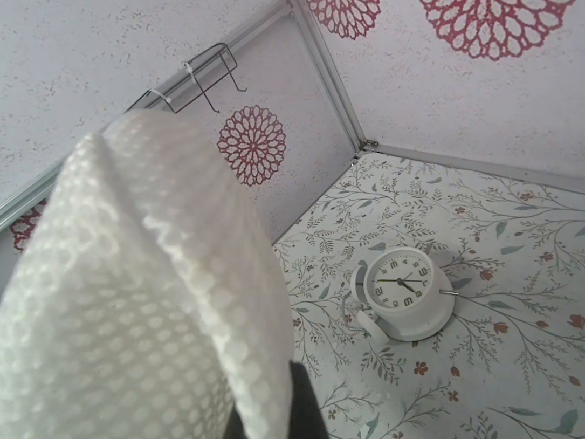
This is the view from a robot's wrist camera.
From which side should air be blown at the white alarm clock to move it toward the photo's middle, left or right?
Right
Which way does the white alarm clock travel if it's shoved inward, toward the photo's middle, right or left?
Left
